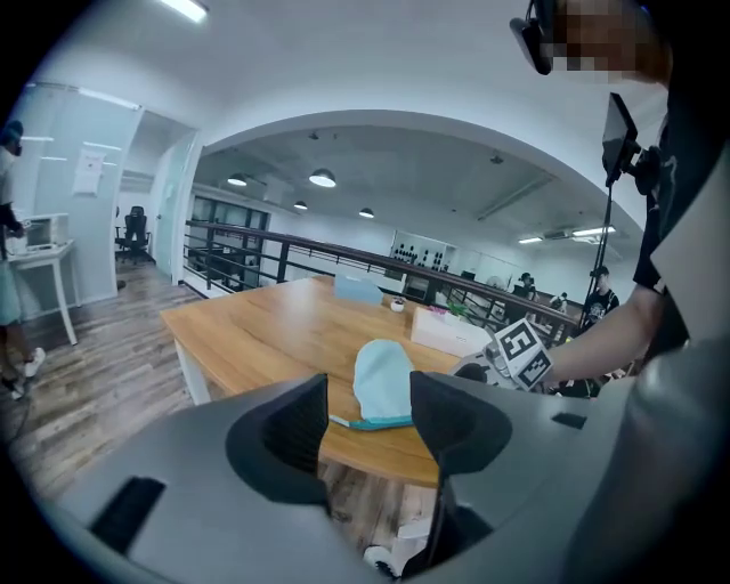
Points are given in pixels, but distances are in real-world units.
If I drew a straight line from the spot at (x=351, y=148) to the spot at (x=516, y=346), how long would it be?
~449.7cm
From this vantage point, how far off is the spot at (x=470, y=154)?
Roughly 248.0cm.
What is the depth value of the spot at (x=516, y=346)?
Roughly 21.1cm.
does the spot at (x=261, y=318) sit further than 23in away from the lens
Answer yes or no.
no
